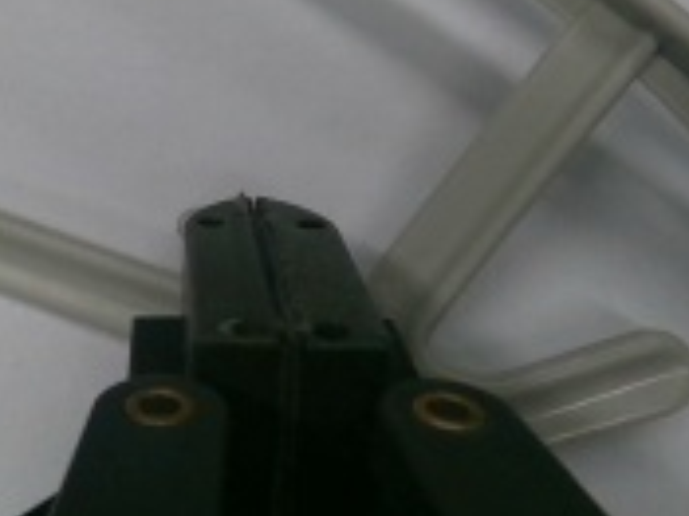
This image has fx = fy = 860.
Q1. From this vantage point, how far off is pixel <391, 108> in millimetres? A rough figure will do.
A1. About 131 mm from the camera.

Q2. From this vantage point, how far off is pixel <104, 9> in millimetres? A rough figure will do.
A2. About 133 mm from the camera.

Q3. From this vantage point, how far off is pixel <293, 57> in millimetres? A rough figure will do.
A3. About 136 mm from the camera.

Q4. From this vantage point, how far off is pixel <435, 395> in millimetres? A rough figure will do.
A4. About 75 mm from the camera.

